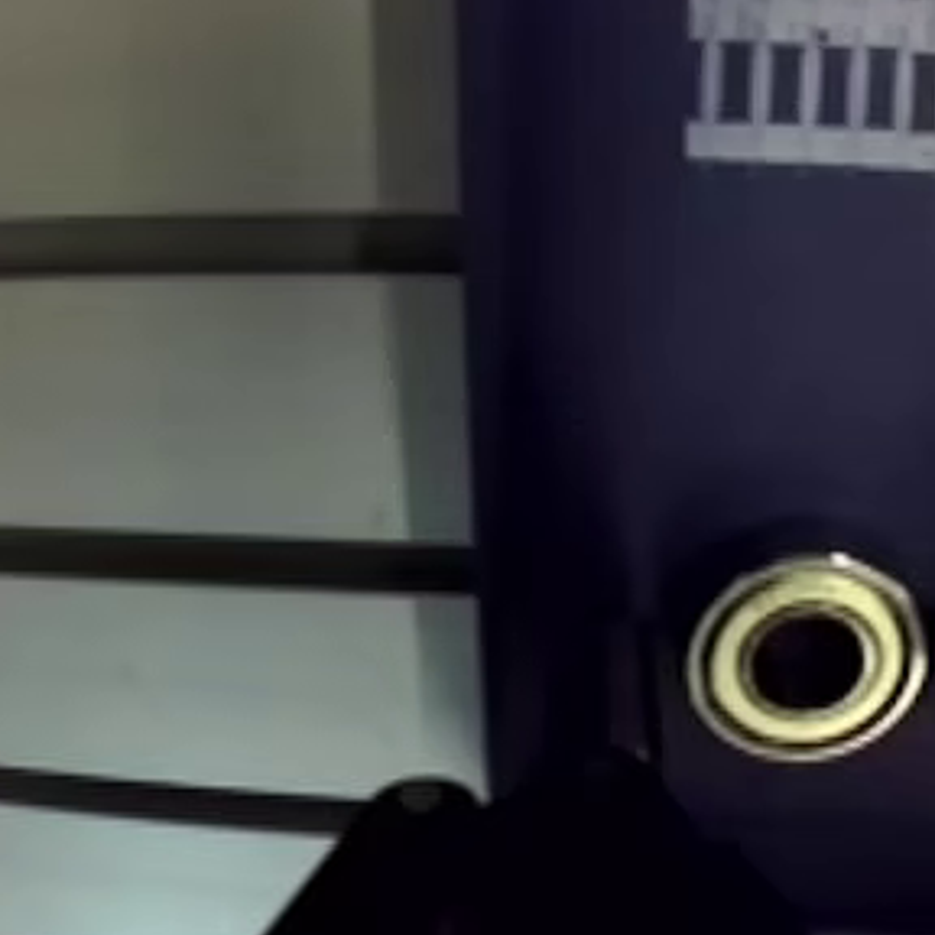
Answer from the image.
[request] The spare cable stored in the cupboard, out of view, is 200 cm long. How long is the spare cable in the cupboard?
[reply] The spare cable is 200 cm long.
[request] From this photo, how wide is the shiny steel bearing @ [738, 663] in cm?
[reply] Roughly 3.3 centimetres.
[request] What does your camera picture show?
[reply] It shows a round metal ring with a dark hole on a dark blue surface, next to a pale area crossed by dark bars, with a white striped pattern at the top right and a black shape at the bottom.
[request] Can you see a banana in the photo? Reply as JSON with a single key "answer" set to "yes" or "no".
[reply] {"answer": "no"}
